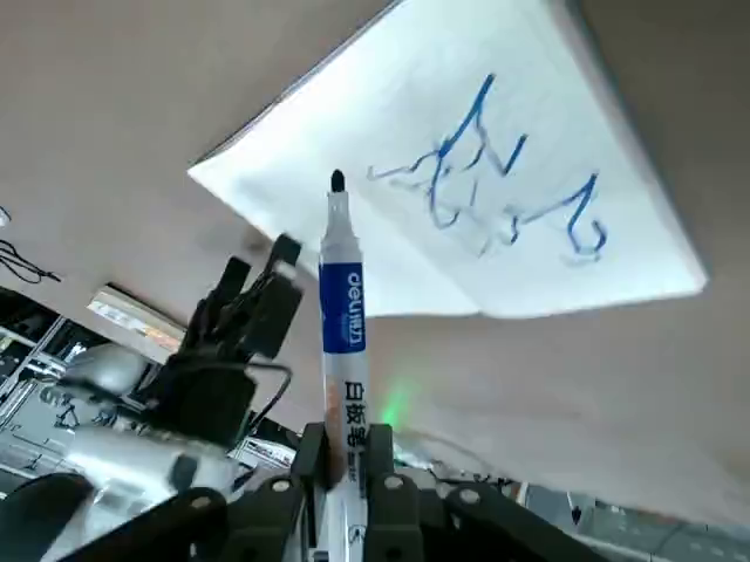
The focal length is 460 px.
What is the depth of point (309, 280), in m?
0.442
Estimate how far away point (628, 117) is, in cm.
18.6
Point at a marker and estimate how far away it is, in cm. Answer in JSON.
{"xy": [342, 293], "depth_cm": 14.0}
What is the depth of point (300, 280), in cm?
44.9
